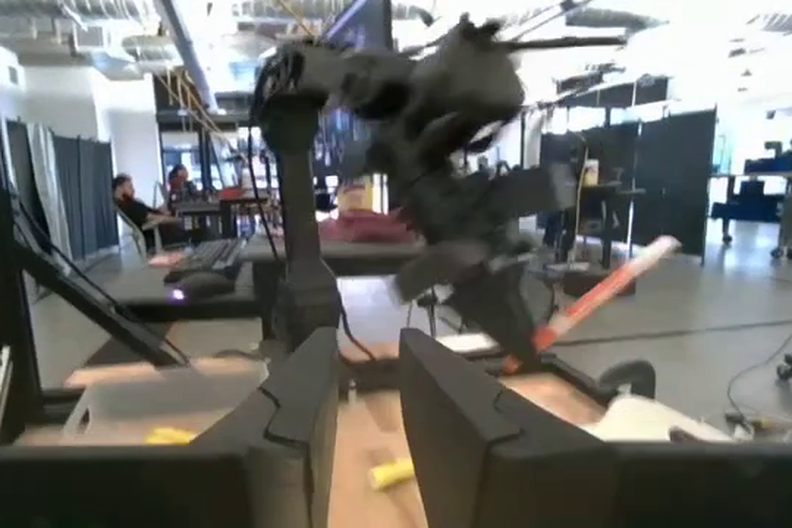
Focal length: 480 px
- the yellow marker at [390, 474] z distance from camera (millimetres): 460
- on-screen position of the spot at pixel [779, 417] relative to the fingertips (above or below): below
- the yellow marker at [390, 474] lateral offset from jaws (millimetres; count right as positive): 52
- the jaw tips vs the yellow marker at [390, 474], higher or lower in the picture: higher
